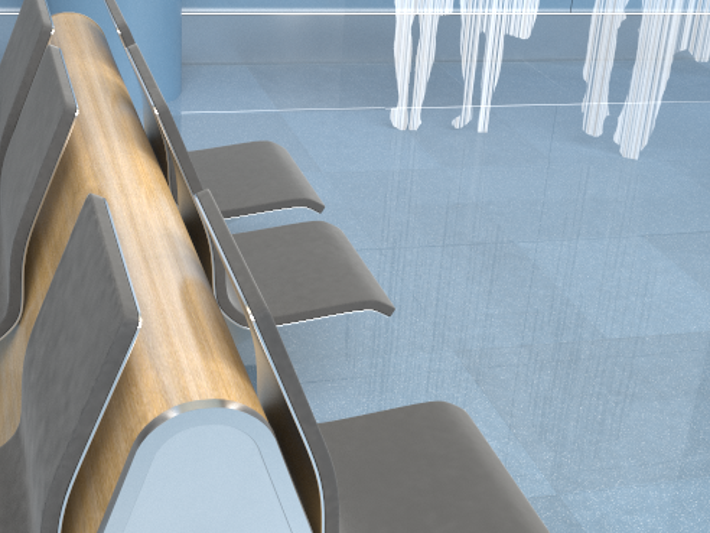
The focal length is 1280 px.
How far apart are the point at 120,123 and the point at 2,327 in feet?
1.72

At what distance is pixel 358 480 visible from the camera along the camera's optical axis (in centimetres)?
236

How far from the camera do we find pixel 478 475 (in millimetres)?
2355

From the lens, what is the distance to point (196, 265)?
90.3 inches

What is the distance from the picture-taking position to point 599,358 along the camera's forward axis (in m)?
3.71

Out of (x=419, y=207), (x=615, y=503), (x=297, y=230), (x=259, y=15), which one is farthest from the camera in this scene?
(x=259, y=15)

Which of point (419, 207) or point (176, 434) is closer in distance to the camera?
point (176, 434)

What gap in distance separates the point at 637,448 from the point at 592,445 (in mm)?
115

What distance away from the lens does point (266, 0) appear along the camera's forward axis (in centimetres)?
622

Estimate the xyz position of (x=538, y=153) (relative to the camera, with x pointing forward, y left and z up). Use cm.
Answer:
(535, -76, 47)

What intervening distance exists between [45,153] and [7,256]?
27cm

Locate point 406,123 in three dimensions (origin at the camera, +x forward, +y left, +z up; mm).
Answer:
(5505, -219, 608)

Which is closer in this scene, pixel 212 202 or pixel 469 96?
pixel 212 202

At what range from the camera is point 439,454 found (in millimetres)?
2423

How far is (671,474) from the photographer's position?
3.17m

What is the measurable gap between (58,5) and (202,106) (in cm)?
73

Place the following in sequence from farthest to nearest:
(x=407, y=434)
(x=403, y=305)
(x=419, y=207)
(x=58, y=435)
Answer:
(x=419, y=207) > (x=403, y=305) > (x=407, y=434) > (x=58, y=435)

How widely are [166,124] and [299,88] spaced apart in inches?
130

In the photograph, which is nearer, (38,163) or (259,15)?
(38,163)

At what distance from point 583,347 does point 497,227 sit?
911 millimetres

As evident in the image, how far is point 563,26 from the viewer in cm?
668

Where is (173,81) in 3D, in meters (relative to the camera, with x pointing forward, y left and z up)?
(5.64, 0.79, 0.80)

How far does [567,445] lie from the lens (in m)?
3.26
